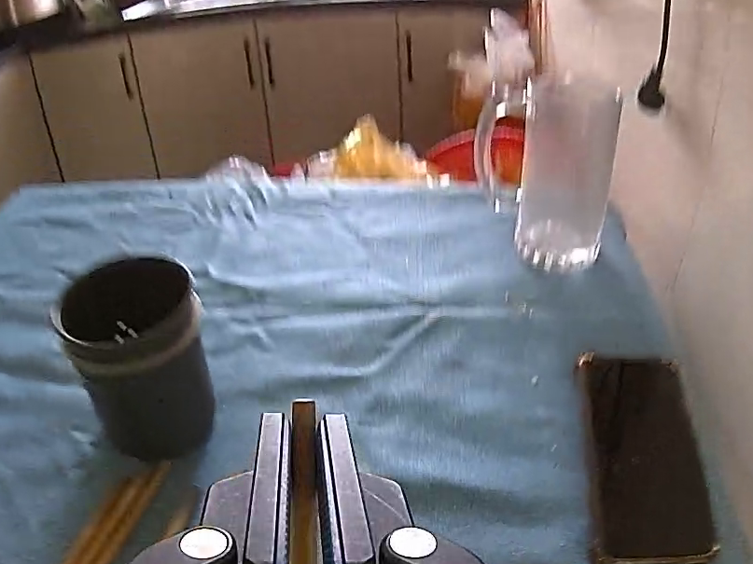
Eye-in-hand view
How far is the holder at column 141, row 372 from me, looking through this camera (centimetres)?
29.3
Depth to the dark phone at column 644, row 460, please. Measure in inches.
11.1
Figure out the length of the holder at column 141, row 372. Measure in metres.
0.127
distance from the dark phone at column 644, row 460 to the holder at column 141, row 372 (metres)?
0.295
